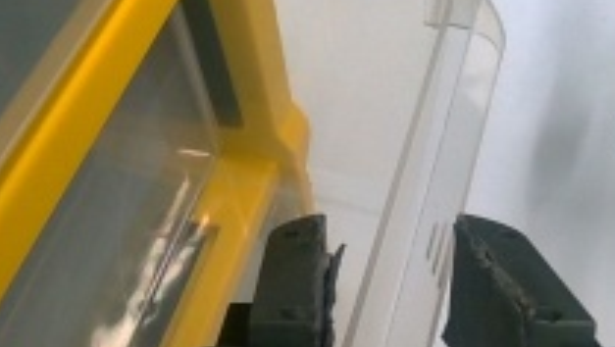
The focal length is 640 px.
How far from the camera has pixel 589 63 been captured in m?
0.382

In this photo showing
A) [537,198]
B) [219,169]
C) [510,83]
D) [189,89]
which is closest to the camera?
[189,89]

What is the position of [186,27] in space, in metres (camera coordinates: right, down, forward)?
(-0.031, -0.037, 0.170)

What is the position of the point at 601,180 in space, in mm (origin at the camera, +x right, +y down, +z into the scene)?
(157, 4, 334)

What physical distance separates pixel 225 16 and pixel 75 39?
0.061 m

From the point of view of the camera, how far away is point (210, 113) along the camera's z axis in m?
0.198

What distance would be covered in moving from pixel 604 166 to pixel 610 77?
0.216 ft

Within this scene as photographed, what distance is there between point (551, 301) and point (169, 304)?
0.134 m

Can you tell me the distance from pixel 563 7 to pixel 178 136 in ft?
1.027

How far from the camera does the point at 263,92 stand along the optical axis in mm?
184

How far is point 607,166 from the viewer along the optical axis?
339 mm

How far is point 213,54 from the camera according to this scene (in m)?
0.176

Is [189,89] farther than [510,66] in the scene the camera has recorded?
No

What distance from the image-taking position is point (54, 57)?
105 mm

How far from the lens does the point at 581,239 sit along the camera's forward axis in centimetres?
31.6

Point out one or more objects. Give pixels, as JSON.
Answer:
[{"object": "clear drawer", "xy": [404, 172]}]

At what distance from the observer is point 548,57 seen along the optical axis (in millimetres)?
388

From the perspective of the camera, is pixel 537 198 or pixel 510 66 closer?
pixel 537 198
